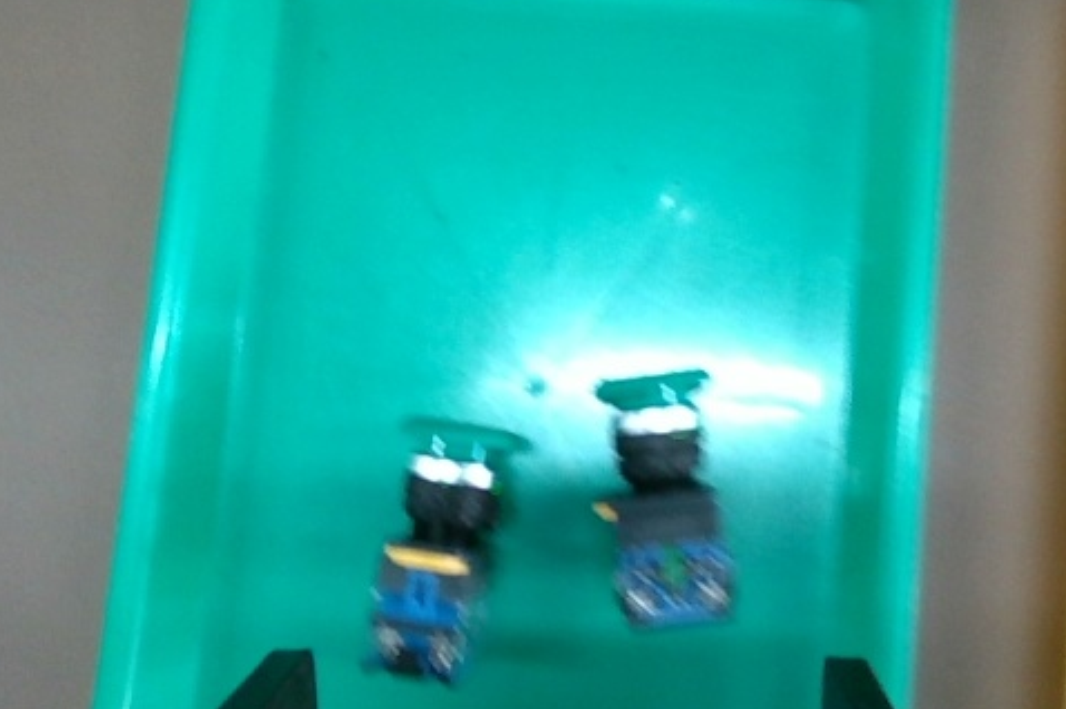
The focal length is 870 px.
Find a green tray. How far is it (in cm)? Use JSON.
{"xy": [522, 143], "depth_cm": 30.4}
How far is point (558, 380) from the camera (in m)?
0.30
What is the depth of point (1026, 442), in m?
0.29
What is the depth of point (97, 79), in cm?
30.9
